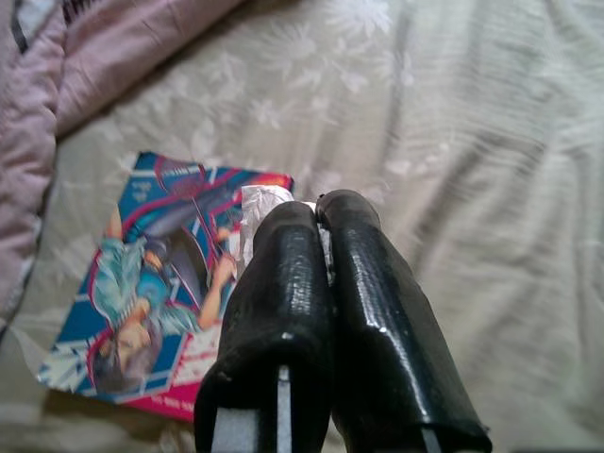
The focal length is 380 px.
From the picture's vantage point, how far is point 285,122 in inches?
15.24

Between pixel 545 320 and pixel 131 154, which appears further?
pixel 131 154

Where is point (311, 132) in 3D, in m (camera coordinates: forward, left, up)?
(0.380, -0.012, 0.091)

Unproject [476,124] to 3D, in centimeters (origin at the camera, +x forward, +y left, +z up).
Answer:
(37.7, -17.7, 10.0)

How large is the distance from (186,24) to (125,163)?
0.571 feet

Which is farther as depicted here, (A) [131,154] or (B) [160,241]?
(A) [131,154]

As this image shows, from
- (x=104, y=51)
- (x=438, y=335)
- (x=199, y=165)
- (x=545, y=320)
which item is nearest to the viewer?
(x=438, y=335)

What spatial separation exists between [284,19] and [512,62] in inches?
10.48

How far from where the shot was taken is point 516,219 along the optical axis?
0.34m

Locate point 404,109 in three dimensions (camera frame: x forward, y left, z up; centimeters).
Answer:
(38.9, -10.8, 11.8)

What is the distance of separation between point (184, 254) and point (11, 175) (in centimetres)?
17.0

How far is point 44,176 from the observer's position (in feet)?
1.14

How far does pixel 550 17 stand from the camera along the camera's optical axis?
0.44 meters

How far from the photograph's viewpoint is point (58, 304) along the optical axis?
31.3 centimetres

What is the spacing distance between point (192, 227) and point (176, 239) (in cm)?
1.6

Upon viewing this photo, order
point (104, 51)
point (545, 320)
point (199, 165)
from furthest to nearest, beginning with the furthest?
point (104, 51)
point (199, 165)
point (545, 320)

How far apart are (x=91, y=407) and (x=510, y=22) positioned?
0.57 metres

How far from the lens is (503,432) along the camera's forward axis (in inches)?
10.37

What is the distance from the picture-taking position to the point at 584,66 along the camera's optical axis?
406mm

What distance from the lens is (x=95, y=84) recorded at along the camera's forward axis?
38.6 centimetres

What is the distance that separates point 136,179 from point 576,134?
42.7 centimetres

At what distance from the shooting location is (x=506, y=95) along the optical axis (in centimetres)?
39.4

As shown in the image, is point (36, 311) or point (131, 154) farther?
point (131, 154)
